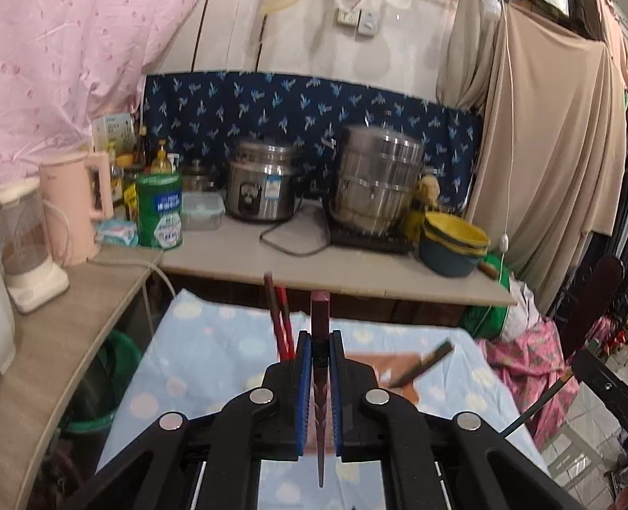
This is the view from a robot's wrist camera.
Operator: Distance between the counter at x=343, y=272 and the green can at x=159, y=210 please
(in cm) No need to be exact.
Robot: 50 centimetres
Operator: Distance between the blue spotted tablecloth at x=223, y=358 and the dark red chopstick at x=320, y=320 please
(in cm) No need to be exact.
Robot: 41 centimetres
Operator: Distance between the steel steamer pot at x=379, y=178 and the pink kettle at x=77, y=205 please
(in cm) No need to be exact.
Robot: 79 centimetres
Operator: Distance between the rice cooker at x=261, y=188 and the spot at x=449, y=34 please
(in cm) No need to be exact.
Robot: 115 centimetres
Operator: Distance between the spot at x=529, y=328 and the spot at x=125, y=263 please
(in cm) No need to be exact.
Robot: 129 centimetres
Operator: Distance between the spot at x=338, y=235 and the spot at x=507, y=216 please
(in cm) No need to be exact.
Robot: 81 centimetres
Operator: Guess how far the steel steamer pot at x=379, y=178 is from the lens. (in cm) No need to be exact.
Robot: 82 centimetres
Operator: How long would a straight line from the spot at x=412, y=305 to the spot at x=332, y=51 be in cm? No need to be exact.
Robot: 106 centimetres
